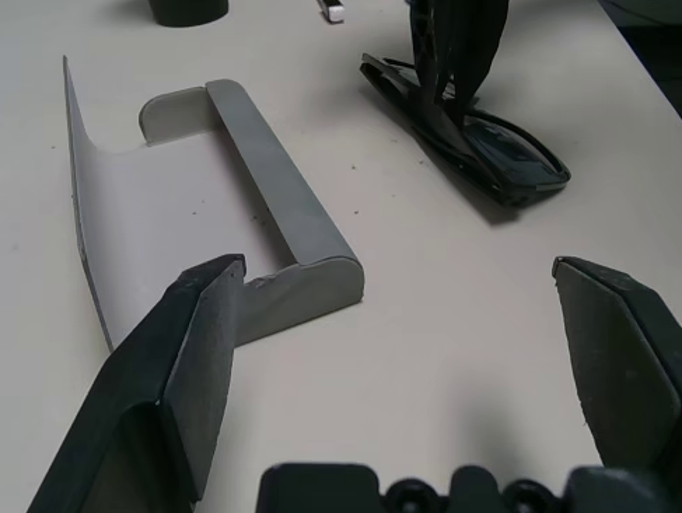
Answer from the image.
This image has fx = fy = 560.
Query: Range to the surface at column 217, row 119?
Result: Maybe 297 mm.
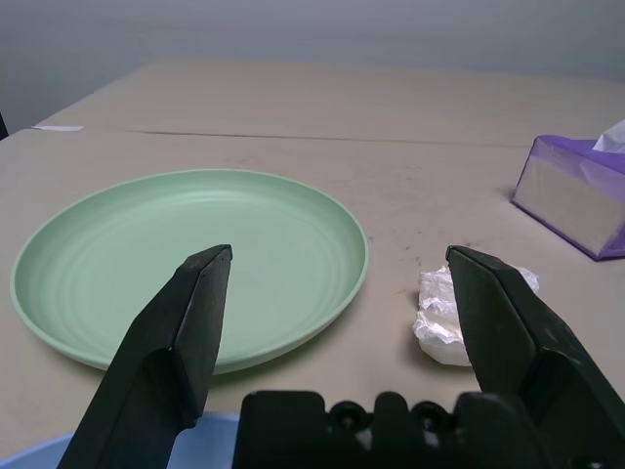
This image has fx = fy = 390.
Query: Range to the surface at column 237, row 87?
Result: Maybe 709 mm.
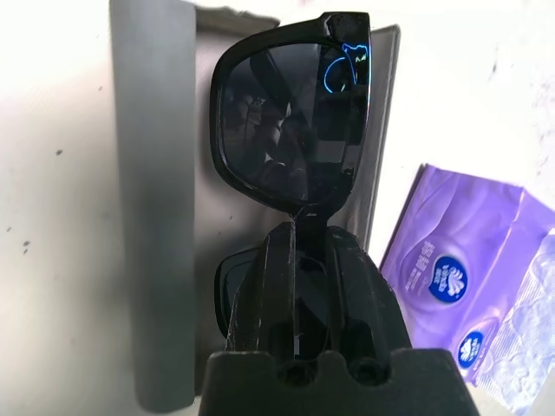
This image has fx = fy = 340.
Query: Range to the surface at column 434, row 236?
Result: Maybe 205 mm.
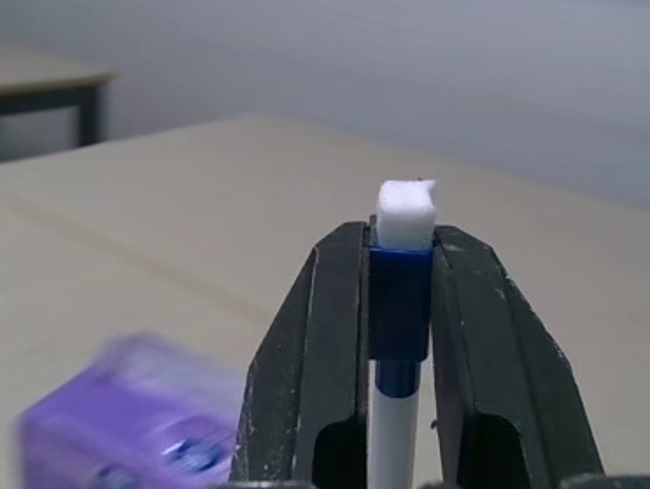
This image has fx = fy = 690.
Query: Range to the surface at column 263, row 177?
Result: Maybe 995 mm.
